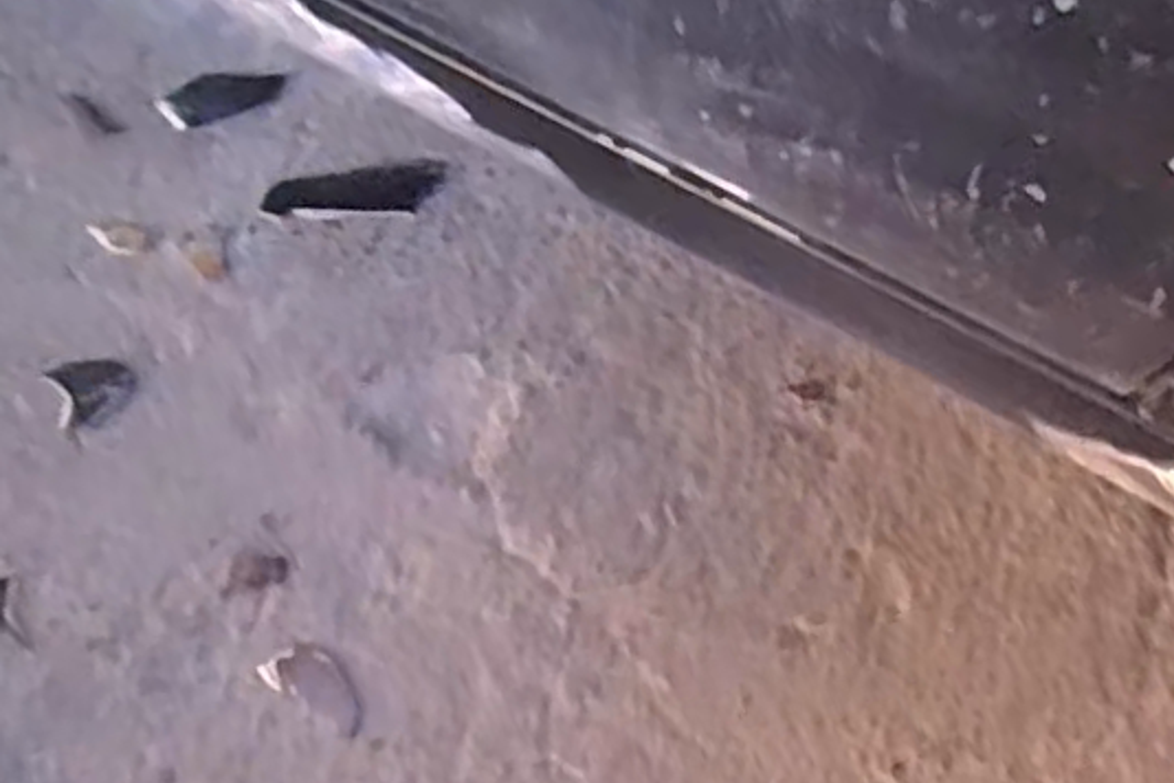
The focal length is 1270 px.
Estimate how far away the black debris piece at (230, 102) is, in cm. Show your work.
Edges: (163, 117), (286, 75)
Real size ≈ 8.7 cm
Size in the image = √((286 − 163)² + (117 − 75)²) = 130 px
Depth = focal length × real size ÷ size in the image = 1270 × 8.7 ÷ 130 = 85.0 cm
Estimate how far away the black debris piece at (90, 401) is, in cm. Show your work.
Edges: (61, 404), (137, 378)
Real size ≈ 4.5 cm
Size in the image = √((137 − 61)² + (404 − 378)²) = 80 px
Depth = focal length × real size ÷ size in the image = 1270 × 4.5 ÷ 80 = 71.4 cm
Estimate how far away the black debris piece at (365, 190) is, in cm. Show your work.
Edges: (260, 208), (444, 182)
Real size ≈ 11.9 cm
Size in the image = √((444 − 260)² + (208 − 182)²) = 186 px
Depth = focal length × real size ÷ size in the image = 1270 × 11.9 ÷ 186 = 81.3 cm
